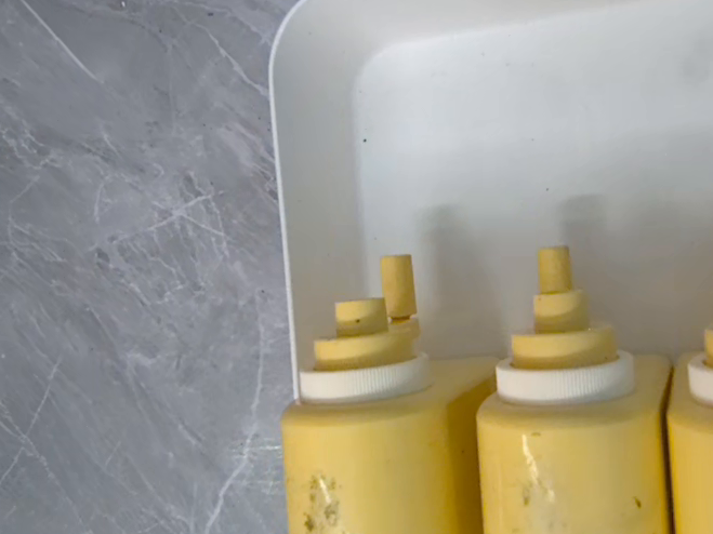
Prompt: Where along the depth axis is the spot at [673, 261], counting from the camera in centimeters? Just the number.
Response: 22.3

Prompt: Report the point-to-point distance between the spot at [325, 468] and the spot at [334, 56]. I need it in centimeters. Just the number.
Response: 13.7

Prompt: How far back from the lens is the spot at [513, 192] in centimeters? Just the number.
Response: 24.9

Prompt: Let me know the depth of the spot at [334, 56]. I need it in centimeters. Just the number.
Response: 26.1

Prompt: quick q: the spot at [325, 468] farther from cam than the spot at [34, 267]? Write 1 for yes and 0 for no.
Response: 0

Prompt: depth check: the spot at [190, 286] beyond the spot at [575, 358]? Write 1 for yes and 0 for no.
Response: 1

Prompt: What is the true 3D distance from the spot at [575, 358] to the spot at [190, 286] in centimeters? Just the number.
Response: 18.8

Prompt: distance the spot at [513, 192] and the spot at [34, 267]
I need it in centimeters. Just the number.
Response: 21.8

